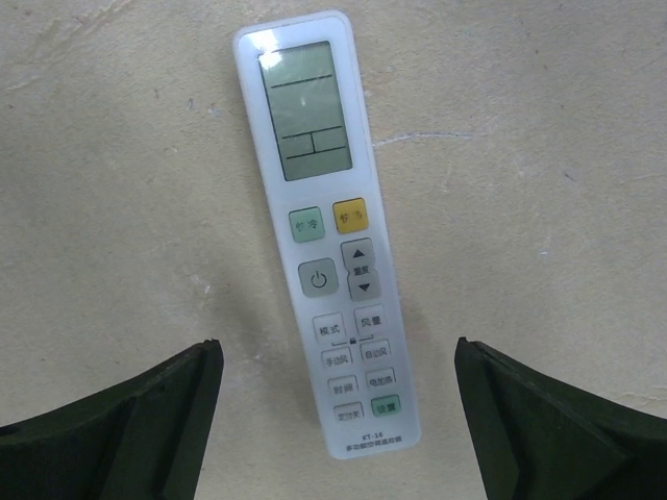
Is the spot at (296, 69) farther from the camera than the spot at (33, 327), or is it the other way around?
The spot at (33, 327) is deeper.
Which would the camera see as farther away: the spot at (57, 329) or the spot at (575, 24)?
The spot at (57, 329), by depth.
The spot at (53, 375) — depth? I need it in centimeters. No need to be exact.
It's 18 cm away.
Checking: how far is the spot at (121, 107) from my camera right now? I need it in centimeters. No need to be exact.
15 cm.
